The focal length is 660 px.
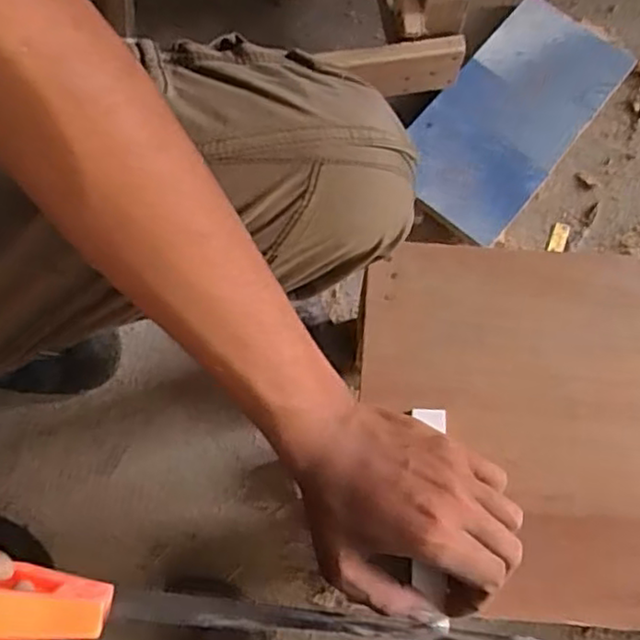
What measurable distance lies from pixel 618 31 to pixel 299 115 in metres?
0.511

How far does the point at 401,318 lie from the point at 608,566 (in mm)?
188

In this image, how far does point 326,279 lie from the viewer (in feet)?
1.356

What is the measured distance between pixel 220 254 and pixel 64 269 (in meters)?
0.112

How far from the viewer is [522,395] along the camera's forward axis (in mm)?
409

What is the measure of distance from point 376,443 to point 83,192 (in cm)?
19.7

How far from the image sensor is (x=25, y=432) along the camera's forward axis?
62.1cm

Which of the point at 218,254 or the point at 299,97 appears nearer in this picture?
the point at 218,254

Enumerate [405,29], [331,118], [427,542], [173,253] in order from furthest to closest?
[405,29], [331,118], [427,542], [173,253]

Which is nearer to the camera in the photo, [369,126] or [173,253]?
[173,253]

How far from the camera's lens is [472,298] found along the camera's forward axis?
42.2 cm

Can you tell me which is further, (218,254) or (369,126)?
(369,126)

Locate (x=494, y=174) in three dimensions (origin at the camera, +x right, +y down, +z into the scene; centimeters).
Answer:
(17.2, -14.3, 65.1)

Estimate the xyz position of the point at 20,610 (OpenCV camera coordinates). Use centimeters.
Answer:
(-12.3, 11.9, 27.5)

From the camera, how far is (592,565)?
0.383m

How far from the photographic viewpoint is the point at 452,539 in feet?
1.096

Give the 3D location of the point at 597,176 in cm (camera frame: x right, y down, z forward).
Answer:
(28.3, -14.7, 67.5)

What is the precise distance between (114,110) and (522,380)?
11.15 inches

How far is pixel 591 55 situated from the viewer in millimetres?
691

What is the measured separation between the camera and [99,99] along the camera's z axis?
24.6cm

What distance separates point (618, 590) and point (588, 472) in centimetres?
6.7

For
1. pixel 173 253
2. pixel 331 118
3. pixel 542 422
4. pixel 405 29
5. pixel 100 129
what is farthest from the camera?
pixel 405 29

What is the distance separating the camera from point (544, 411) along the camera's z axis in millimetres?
407
